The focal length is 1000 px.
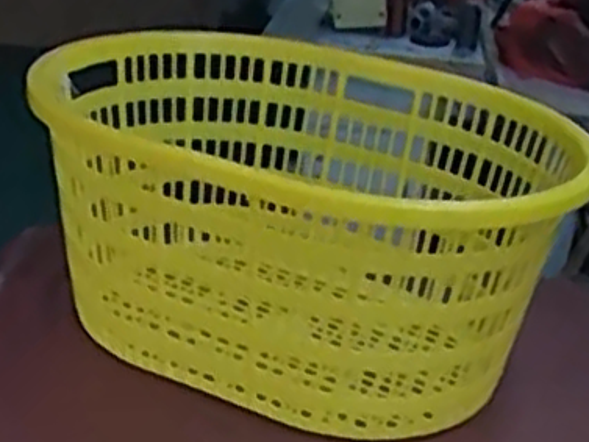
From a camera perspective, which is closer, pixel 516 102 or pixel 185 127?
pixel 516 102

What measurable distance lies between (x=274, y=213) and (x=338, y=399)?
22.7 centimetres

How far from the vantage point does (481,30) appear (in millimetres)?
2261

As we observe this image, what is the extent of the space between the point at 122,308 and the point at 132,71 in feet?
1.227

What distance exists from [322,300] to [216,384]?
0.582 ft

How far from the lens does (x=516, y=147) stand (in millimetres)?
1177

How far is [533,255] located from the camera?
0.931 m

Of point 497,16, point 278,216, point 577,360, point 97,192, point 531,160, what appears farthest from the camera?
point 497,16

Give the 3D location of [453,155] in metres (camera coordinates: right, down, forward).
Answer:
(0.197, -0.081, 1.239)

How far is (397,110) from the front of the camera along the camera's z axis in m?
1.309

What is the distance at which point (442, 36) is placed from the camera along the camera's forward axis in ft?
7.621

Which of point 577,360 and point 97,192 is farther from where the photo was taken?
point 577,360

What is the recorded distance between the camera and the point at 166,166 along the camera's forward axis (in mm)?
949

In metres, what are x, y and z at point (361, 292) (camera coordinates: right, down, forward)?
(0.065, 0.069, 0.971)

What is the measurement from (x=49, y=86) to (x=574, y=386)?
72.7cm

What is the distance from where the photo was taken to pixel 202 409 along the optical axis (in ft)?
3.449

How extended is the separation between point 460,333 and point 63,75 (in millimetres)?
536

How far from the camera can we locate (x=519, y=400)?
1.301 metres

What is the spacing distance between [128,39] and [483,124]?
43.6 cm

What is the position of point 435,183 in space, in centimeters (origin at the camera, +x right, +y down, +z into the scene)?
(17.3, -4.6, 123.7)

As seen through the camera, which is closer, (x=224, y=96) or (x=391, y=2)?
(x=224, y=96)

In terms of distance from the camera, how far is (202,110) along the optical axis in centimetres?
135.6

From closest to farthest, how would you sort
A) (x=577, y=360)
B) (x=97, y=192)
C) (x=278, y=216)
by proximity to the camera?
(x=278, y=216)
(x=97, y=192)
(x=577, y=360)
